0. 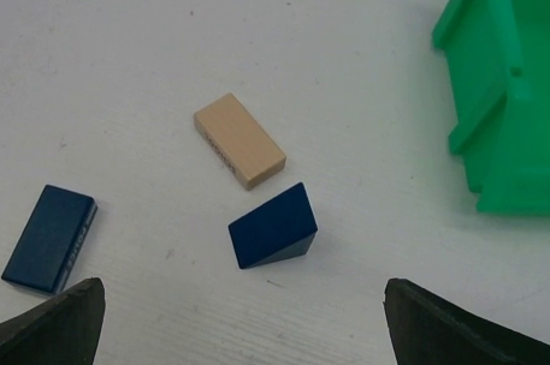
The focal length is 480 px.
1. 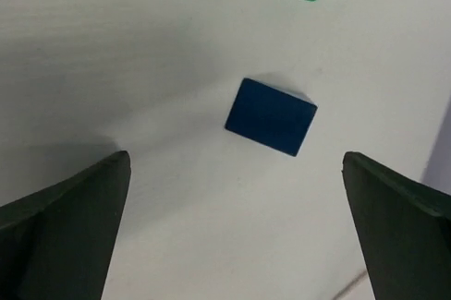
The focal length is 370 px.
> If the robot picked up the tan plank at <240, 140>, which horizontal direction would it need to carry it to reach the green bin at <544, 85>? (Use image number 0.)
right
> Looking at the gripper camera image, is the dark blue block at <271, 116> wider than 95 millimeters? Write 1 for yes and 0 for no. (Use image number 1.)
0
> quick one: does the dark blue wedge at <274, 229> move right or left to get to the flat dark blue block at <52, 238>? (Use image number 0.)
left
